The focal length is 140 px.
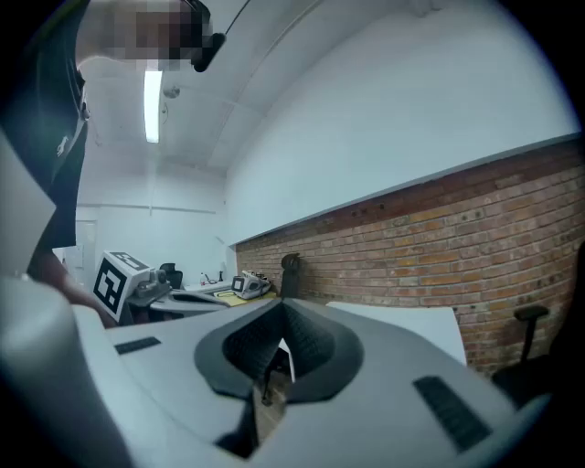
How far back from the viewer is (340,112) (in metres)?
0.798

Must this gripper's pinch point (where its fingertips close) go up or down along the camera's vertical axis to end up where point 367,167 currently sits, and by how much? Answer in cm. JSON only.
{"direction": "up", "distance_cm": 42.2}

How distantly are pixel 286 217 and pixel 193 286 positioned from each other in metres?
1.698

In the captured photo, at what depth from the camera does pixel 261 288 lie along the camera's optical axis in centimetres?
129.8

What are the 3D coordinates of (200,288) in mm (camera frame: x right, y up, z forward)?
(-1204, -735, 1551)

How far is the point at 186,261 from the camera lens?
1.864 m

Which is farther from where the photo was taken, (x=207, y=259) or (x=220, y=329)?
(x=207, y=259)

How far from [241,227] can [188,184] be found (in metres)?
1.476

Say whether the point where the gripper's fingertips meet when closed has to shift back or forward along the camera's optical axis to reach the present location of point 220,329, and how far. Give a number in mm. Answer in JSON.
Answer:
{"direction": "back", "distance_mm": 47}

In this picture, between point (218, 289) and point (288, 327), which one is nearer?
point (288, 327)

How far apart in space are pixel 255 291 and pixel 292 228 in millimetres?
694

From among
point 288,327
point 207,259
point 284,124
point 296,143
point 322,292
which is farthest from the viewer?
point 207,259

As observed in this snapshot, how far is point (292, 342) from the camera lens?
0.088 meters

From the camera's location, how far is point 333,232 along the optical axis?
100.8 cm

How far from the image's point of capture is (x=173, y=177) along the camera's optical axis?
1.959 meters

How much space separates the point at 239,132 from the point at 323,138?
1.624 metres

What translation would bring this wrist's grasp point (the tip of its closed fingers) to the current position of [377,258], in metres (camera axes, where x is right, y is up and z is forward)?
(0.528, -0.104, 0.653)

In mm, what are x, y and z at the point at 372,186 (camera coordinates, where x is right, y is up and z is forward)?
(437, 249, 676)

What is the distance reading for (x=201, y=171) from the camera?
7.682ft

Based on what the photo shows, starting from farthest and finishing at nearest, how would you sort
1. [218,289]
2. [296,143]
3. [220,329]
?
[218,289]
[296,143]
[220,329]

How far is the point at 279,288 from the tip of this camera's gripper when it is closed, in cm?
144.7

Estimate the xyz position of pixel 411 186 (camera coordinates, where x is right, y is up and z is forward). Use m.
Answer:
(0.674, 0.258, 0.619)

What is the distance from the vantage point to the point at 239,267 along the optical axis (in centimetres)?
228.6

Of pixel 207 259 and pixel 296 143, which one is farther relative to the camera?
pixel 207 259

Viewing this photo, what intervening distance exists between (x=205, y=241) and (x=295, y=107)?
2349 mm

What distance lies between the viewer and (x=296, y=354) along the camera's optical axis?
0.082m

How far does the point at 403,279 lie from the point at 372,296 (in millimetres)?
222
